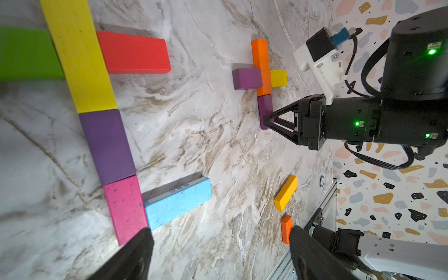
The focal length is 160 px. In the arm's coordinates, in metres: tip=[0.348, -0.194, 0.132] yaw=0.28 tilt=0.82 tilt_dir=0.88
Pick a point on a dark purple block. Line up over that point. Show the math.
Dark purple block: at (101, 124)
Where the gripper would land: (154, 188)
Gap right in the image ≈ -0.048 m
Gap up in the image ≈ 0.067 m
Image right, in the arm's axes = (cos(yaw), sin(yaw)) = (cos(0.28), sin(0.28)) = (0.961, 0.276)
Image up, in the arm's axes = (-sin(yaw), cos(yaw)) = (-0.276, 0.961)
Move = gap right · image right + gap up · image up = -0.048 · (0.961, 0.276) + 0.067 · (-0.276, 0.961) = (-0.065, 0.051) m
Target = tip + move = (0.348, -0.194) + (-0.065, 0.051) = (0.283, -0.143) m
Distance to move = √((-0.065)² + 0.051²) = 0.083 m
Already lined up (within 0.02 m)? 0.083 ≥ 0.02, so no
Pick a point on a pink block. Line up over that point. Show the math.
Pink block: at (123, 194)
Where the gripper would land: (154, 188)
Gap right in the image ≈ -0.033 m
Gap up in the image ≈ 0.004 m
Image right, in the arm's axes = (cos(yaw), sin(yaw)) = (cos(0.28), sin(0.28)) = (0.961, 0.276)
Image up, in the arm's axes = (-sin(yaw), cos(yaw)) = (-0.276, 0.961)
Move = gap right · image right + gap up · image up = -0.033 · (0.961, 0.276) + 0.004 · (-0.276, 0.961) = (-0.033, -0.005) m
Target = tip + move = (0.348, -0.194) + (-0.033, -0.005) = (0.315, -0.199) m
Distance to move = √((-0.033)² + (-0.005)²) = 0.033 m
Already lined up (within 0.02 m)? 0.033 ≥ 0.02, so no
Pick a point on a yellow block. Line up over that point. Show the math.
Yellow block: at (67, 14)
Where the gripper would land: (154, 188)
Gap right in the image ≈ -0.067 m
Gap up in the image ≈ 0.144 m
Image right, in the arm's axes = (cos(yaw), sin(yaw)) = (cos(0.28), sin(0.28)) = (0.961, 0.276)
Image up, in the arm's axes = (-sin(yaw), cos(yaw)) = (-0.276, 0.961)
Move = gap right · image right + gap up · image up = -0.067 · (0.961, 0.276) + 0.144 · (-0.276, 0.961) = (-0.104, 0.120) m
Target = tip + move = (0.348, -0.194) + (-0.104, 0.120) = (0.244, -0.074) m
Distance to move = √((-0.104)² + 0.120²) = 0.159 m
Already lined up (within 0.02 m)? 0.159 ≥ 0.02, so no
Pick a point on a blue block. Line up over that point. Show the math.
Blue block: at (167, 206)
Where the gripper would land: (154, 188)
Gap right in the image ≈ 0.009 m
Gap up in the image ≈ -0.018 m
Image right, in the arm's axes = (cos(yaw), sin(yaw)) = (cos(0.28), sin(0.28)) = (0.961, 0.276)
Image up, in the arm's axes = (-sin(yaw), cos(yaw)) = (-0.276, 0.961)
Move = gap right · image right + gap up · image up = 0.009 · (0.961, 0.276) + (-0.018) · (-0.276, 0.961) = (0.014, -0.015) m
Target = tip + move = (0.348, -0.194) + (0.014, -0.015) = (0.362, -0.209) m
Distance to move = √(0.014² + (-0.015)²) = 0.021 m
Already lined up (within 0.02 m)? 0.021 ≥ 0.02, so no
